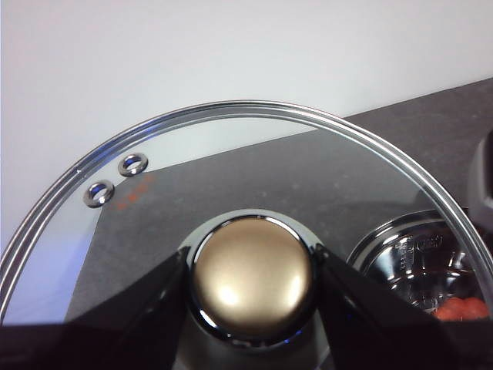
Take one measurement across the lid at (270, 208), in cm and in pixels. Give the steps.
Actual span ~ 21.2 cm
Edges: (27, 215), (456, 204)
Span in pixels = sqrt((456 - 27)**2 + (215 - 204)**2) = 429 px
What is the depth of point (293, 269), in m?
0.11
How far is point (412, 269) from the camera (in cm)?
39.0
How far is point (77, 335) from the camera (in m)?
0.06
